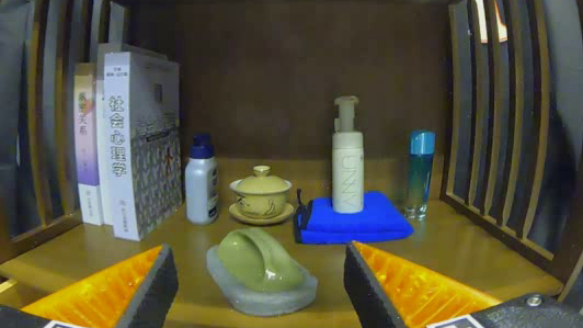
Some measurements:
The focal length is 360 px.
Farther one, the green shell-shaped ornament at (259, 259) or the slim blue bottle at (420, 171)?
slim blue bottle
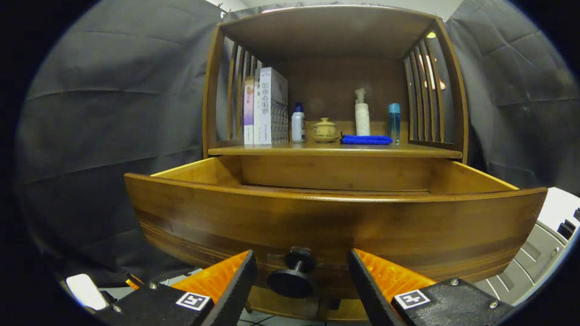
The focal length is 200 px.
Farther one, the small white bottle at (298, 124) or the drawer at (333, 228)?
small white bottle
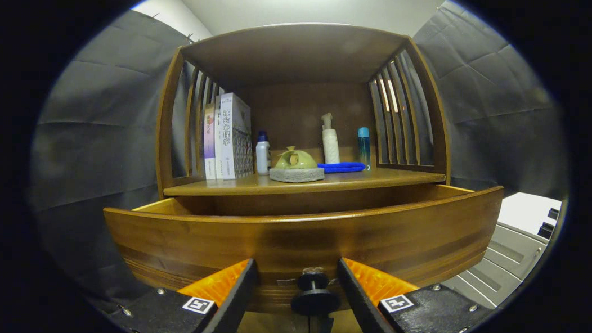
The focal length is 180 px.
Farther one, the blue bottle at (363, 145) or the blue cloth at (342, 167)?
blue bottle
